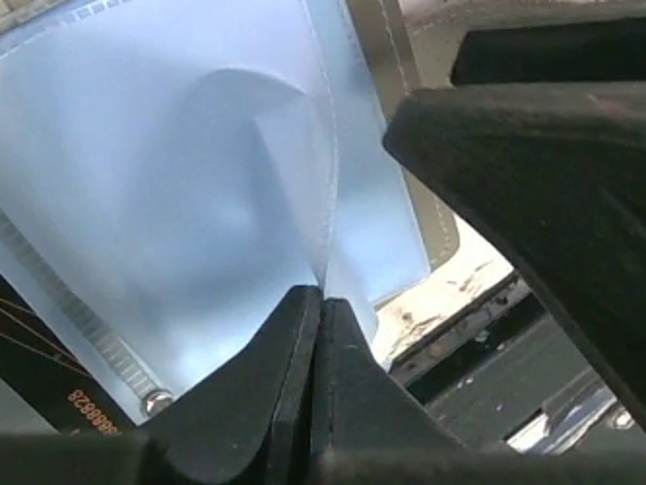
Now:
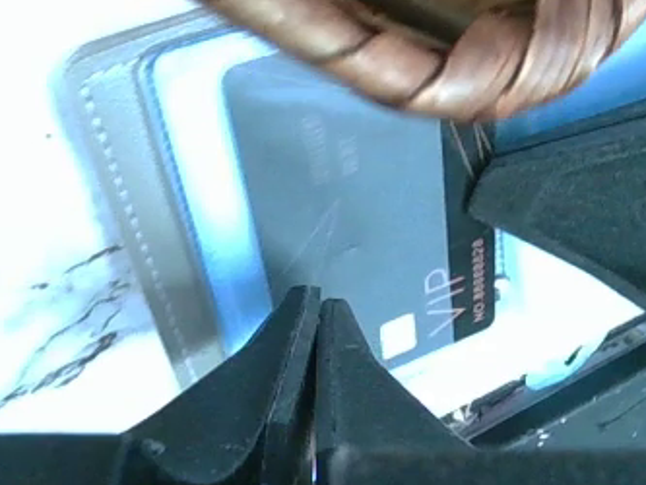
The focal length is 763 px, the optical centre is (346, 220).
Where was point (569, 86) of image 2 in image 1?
moved
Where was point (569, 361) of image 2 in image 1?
hidden
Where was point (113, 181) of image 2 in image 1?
out of view
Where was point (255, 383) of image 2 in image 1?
on the gripper
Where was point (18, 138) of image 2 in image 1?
out of view
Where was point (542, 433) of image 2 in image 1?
out of view
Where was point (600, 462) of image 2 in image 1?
on the gripper
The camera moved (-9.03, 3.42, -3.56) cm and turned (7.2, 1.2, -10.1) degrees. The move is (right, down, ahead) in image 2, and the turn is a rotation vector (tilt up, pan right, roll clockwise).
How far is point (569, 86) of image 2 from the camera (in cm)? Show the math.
Match in image 1: it moved, so can't triangulate
Depth by eye ≈ 6.1 cm
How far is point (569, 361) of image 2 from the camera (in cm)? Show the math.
Match in image 1: hidden, so can't triangulate
Depth by eye ≈ 24.7 cm
